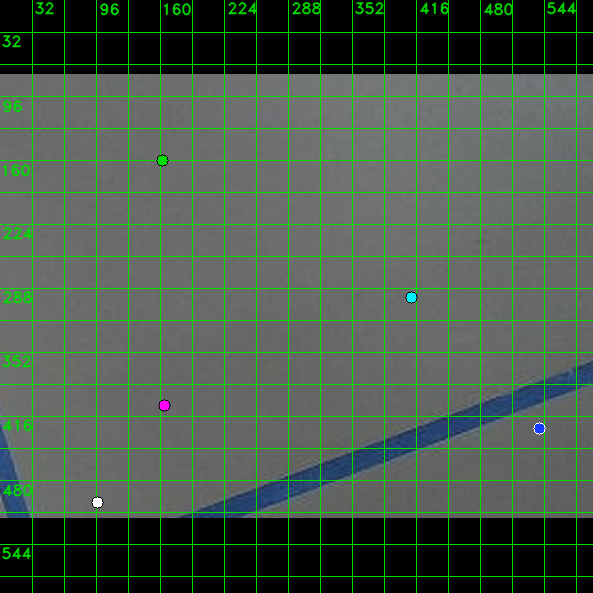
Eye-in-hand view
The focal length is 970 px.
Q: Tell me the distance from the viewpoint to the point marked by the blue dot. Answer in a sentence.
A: The point marked by the blue dot sits about 472 millimeters away.
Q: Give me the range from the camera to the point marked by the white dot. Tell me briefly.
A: Around 448 millimeters.
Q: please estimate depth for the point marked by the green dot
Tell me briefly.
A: 508 millimeters.
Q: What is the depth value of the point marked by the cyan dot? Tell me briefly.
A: Depth: 489 millimeters.
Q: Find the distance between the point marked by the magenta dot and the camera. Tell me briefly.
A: 465 millimeters or so.
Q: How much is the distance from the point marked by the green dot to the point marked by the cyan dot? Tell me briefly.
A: Roughly 146 millimeters.
